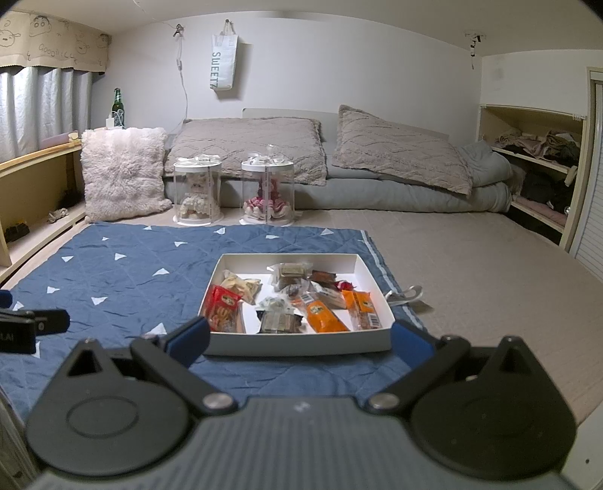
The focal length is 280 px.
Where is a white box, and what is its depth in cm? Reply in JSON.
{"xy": [350, 267], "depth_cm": 66.6}
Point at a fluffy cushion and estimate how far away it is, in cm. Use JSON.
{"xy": [122, 162], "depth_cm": 84.3}
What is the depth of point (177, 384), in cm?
6.1
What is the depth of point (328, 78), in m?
1.25
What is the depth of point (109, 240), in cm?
71.8
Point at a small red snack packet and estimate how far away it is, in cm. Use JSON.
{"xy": [222, 303], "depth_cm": 47.9}
